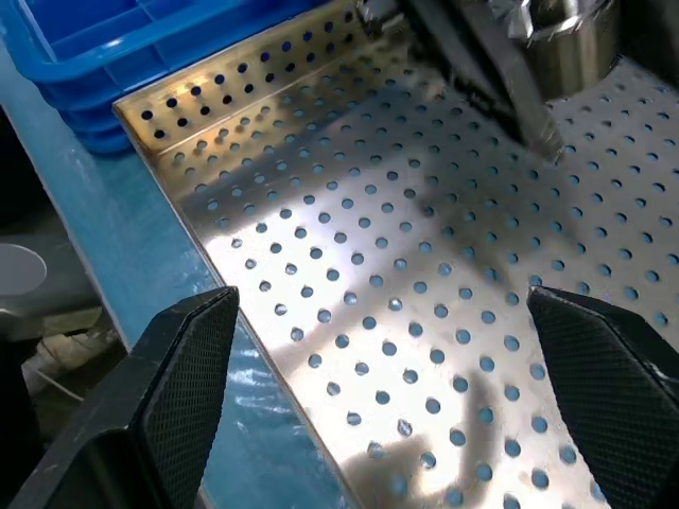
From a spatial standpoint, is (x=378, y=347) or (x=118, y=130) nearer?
(x=378, y=347)

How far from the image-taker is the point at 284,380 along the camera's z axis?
17.3 centimetres

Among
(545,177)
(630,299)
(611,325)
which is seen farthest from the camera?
(545,177)

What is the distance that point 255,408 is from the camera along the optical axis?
0.167 meters

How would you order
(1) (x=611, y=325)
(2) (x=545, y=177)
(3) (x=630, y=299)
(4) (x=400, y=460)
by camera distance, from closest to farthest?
(1) (x=611, y=325), (4) (x=400, y=460), (3) (x=630, y=299), (2) (x=545, y=177)

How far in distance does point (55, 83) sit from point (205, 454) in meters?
0.201

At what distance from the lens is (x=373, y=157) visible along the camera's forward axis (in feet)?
0.760

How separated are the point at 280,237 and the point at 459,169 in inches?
4.10

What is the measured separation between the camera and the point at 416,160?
230 millimetres

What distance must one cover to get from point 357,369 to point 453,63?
122mm

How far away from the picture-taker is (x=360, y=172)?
22.7 centimetres

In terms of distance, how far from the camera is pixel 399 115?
0.801ft

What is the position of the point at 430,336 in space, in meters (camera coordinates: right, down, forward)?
(0.042, 0.034, 0.182)

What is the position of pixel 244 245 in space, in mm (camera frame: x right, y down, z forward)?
(-46, -7, 208)

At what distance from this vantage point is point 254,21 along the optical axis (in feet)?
0.728

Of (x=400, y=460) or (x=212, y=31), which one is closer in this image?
(x=400, y=460)

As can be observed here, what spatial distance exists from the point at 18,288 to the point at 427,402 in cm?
36.7

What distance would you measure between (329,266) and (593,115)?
0.599ft

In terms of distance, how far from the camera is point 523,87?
0.114 m

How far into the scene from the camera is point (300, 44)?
246mm

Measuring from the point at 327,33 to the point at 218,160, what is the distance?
105 mm

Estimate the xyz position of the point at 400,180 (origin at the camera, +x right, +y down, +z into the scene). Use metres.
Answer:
(0.035, -0.042, 0.223)
